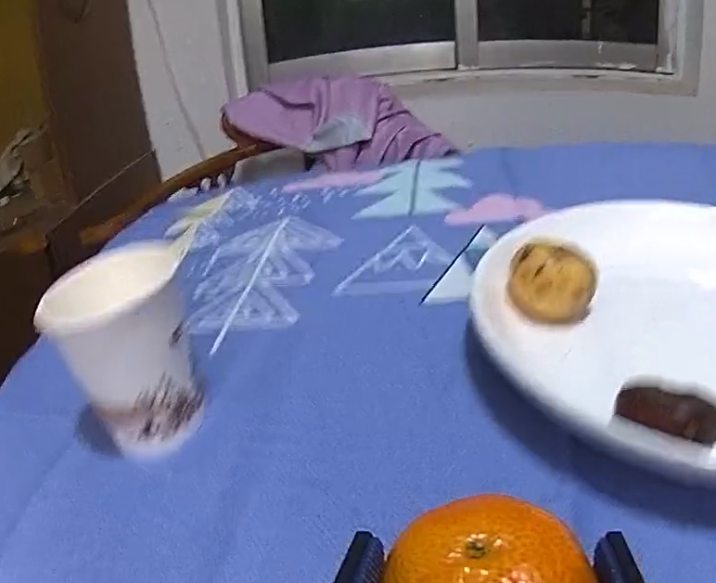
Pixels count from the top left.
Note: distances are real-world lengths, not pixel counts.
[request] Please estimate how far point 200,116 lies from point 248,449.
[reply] approx. 1278 millimeters
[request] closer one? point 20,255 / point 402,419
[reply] point 402,419
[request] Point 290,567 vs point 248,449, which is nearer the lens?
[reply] point 290,567
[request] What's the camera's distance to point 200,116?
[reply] approx. 1366 millimeters
